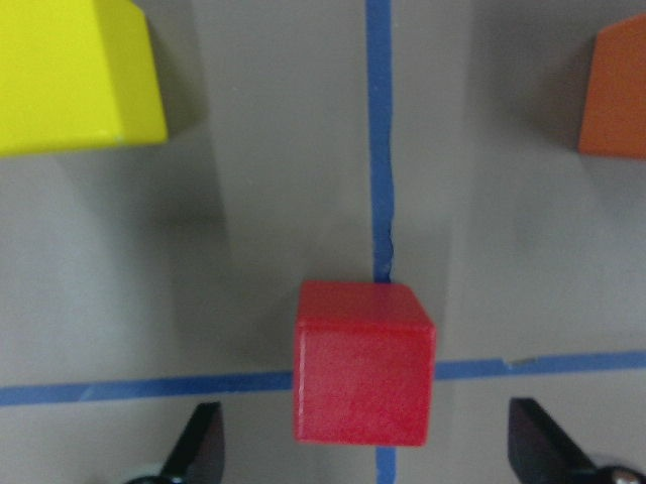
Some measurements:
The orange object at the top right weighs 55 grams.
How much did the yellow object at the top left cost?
Can't tell from the photo
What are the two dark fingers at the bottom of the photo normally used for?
Gripping and holding objects
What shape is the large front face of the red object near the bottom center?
Roughly square
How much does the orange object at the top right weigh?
The orange object weighs 55 grams.
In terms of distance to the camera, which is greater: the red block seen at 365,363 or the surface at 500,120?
the surface at 500,120
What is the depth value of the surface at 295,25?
18.0 centimeters
